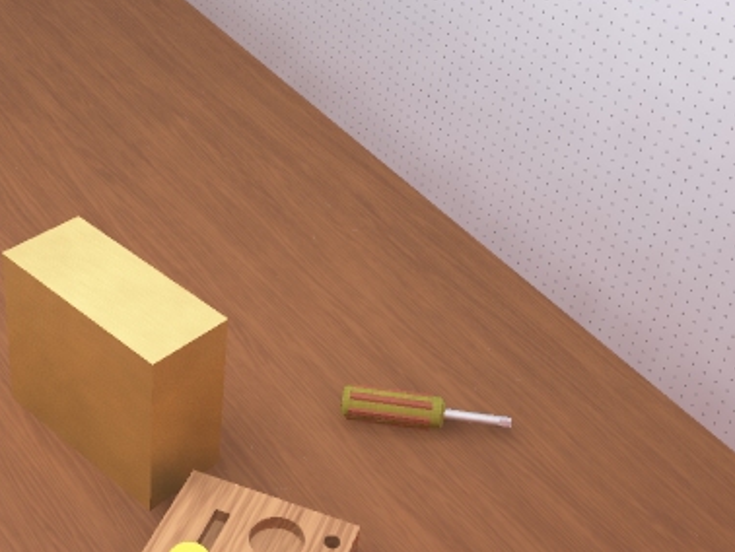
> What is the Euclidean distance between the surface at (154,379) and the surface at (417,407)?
About 9.2in.
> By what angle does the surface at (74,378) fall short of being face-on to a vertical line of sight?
About 90°.
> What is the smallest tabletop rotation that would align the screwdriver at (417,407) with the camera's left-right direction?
About 4°.
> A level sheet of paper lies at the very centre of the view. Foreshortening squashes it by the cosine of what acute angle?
About 52°.
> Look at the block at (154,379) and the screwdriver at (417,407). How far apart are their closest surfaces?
About 4.0in.
